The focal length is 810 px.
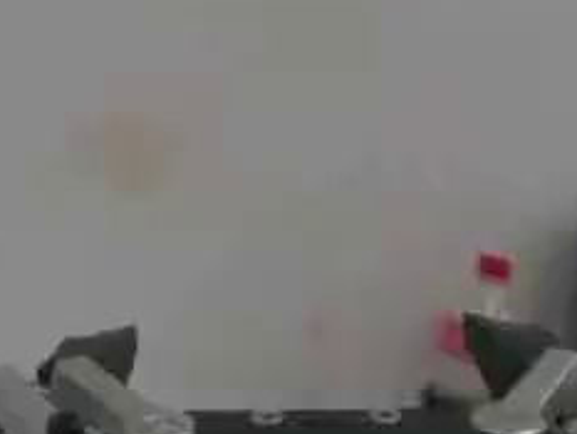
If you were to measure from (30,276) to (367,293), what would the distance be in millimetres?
297

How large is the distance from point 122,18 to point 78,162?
12.4 centimetres

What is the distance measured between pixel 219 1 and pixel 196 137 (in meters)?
0.117

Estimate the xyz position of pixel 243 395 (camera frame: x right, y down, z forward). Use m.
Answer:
(-0.040, 0.156, 0.731)

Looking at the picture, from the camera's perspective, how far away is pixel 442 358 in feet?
2.440

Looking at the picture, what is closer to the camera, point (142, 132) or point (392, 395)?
point (142, 132)

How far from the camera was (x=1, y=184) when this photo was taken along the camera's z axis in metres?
0.645

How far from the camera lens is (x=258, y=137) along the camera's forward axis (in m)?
0.701

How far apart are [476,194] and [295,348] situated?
222 mm

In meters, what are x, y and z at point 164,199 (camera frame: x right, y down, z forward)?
(-0.106, -0.016, 0.686)

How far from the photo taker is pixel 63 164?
0.656m

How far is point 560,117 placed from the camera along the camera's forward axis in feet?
2.573

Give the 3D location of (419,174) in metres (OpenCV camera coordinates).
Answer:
(0.120, -0.040, 0.750)

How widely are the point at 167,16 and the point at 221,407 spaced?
34.2cm

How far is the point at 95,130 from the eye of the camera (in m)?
0.659

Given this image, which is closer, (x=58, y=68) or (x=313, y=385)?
(x=58, y=68)

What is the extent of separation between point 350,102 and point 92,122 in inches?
8.92

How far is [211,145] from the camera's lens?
69.0 cm

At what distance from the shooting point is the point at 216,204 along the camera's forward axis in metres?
0.700

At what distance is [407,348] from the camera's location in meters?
0.772
